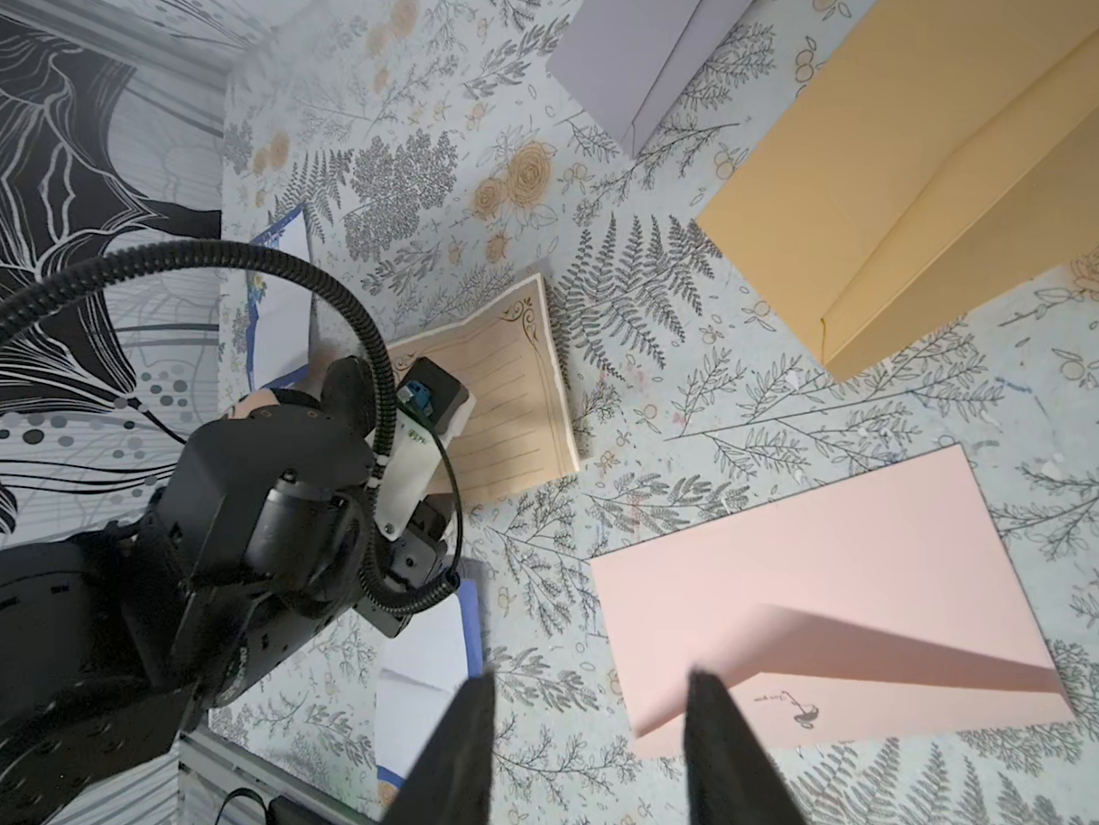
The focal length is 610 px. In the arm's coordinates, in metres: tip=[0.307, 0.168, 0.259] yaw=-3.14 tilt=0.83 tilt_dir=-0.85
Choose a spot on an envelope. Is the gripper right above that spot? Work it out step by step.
Envelope: at (967, 149)
Going straight down, the gripper lands at: (890, 535)
Gap right in the image ≈ 0.042 m
Gap up in the image ≈ 0.167 m
Image right, in the arm's axes = (cos(yaw), sin(yaw)) = (cos(-3.14), sin(-3.14)) = (-1.000, -0.002)
Image up, in the arm's axes = (-sin(yaw), cos(yaw)) = (0.002, -1.000)
Move = gap right × image right + gap up × image up = 0.042 × (-1.000, -0.002) + 0.167 × (0.002, -1.000) = (-0.042, -0.167) m
New position = tip + move = (0.307, 0.168) + (-0.042, -0.167) = (0.265, 0.001) m
Length of the move = √((-0.042)² + (-0.167)²) = 0.172 m
Lined up (within 0.02 m)? 0.172 ≥ 0.02, so no
